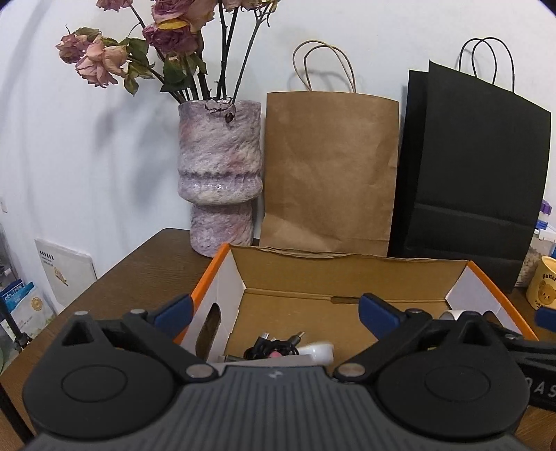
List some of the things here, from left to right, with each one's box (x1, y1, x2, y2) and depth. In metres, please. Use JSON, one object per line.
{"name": "dried pink rose", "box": [76, 35, 128, 87], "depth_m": 0.212}
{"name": "dried pink rose", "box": [143, 23, 199, 55], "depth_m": 0.220}
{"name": "orange cardboard box", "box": [177, 245, 537, 366], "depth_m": 0.327}
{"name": "purple stone vase", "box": [178, 101, 262, 257], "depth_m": 0.337}
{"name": "black cable", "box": [243, 332, 304, 360], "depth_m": 0.203}
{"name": "brown paper bag", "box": [260, 41, 399, 256], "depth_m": 0.364}

